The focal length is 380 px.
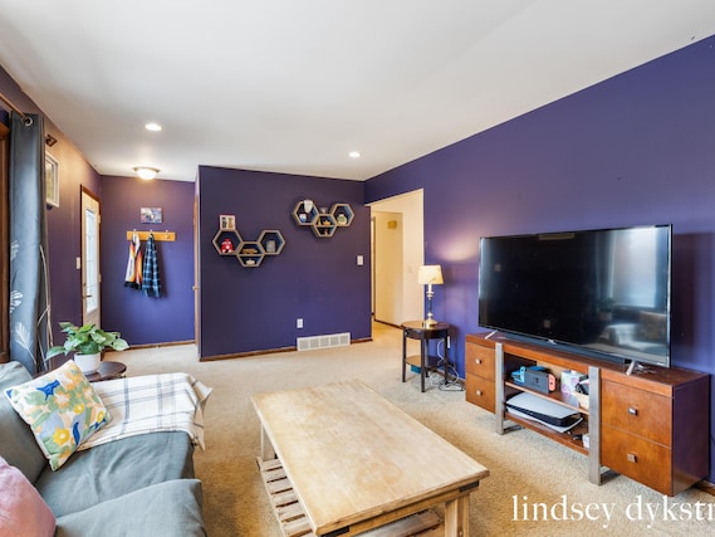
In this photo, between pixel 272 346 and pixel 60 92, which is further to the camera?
pixel 272 346

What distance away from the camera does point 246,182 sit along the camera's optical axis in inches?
192

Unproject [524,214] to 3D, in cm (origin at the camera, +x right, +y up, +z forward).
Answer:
(136, 44, 316)

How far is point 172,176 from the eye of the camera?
17.3 feet

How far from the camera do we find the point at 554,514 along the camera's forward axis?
1.92 metres

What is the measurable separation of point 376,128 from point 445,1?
5.55ft

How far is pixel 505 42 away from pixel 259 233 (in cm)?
365

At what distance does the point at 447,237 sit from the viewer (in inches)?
157

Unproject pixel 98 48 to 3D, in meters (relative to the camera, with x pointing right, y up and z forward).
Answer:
(-1.44, 1.22, 2.07)

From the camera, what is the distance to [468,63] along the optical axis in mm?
2305

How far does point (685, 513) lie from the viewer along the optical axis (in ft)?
6.39

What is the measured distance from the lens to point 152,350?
17.1ft

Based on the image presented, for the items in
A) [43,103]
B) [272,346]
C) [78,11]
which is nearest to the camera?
[78,11]

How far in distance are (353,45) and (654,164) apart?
1919mm

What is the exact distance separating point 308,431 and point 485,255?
1996 millimetres

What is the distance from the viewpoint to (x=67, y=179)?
3535 millimetres

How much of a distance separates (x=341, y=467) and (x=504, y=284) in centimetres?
197

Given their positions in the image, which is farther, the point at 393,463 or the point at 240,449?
the point at 240,449

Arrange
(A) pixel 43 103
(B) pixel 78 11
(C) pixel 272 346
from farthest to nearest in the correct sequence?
(C) pixel 272 346
(A) pixel 43 103
(B) pixel 78 11

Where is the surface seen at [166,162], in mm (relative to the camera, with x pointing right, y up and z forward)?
(-2303, 1273, 4506)

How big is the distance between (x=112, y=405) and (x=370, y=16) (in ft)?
7.77

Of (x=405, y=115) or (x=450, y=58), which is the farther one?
(x=405, y=115)

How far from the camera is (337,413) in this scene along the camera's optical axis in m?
2.06
